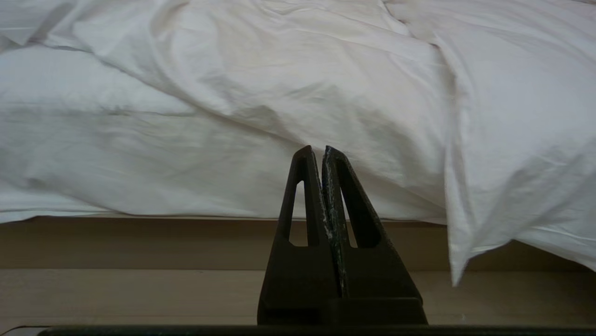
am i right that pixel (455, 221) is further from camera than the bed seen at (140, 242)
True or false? False.
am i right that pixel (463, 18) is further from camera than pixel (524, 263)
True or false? False.
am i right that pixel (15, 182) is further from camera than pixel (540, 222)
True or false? True.
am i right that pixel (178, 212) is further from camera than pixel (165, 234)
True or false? False.
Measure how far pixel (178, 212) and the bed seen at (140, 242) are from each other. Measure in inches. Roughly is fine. 10
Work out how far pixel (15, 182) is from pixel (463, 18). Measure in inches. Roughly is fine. 34
